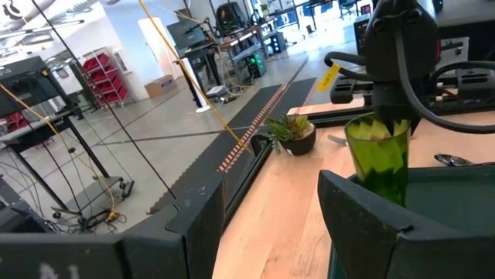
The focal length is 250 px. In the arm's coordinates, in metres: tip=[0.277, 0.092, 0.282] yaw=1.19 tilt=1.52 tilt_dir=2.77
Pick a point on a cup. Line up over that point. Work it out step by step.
Cup: pixel (379, 148)
Spot straight below the gripper: below the picture
Error right in the picture ≈ 0.147 m
Error up in the picture ≈ 0.251 m
Picture right, in the arm's axes = (cos(yaw), sin(yaw)) = (cos(1.19), sin(1.19)) = (0.372, 0.928)
Picture up, in the arm's axes = (-sin(yaw), cos(yaw)) = (-0.928, 0.372)
Move = error right × picture right + error up × picture up = 0.147 × (0.372, 0.928) + 0.251 × (-0.928, 0.372) = (-0.178, 0.230) m
Goal = tip + move = (0.277, 0.092) + (-0.178, 0.230) = (0.099, 0.322) m
Length of the move = √((-0.178)² + 0.230²) = 0.291 m
Lined up before the move (within 0.02 m)? 0.291 ≥ 0.02, so no
